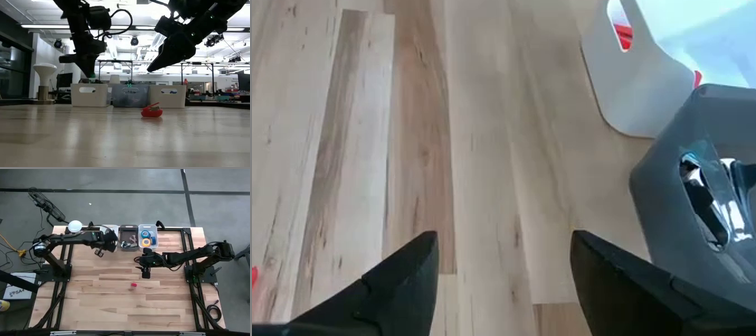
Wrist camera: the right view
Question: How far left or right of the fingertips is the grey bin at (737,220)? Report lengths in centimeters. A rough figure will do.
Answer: Probably 12 cm to the right.

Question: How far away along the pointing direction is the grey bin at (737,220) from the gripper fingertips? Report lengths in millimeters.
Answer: 64 mm ahead.

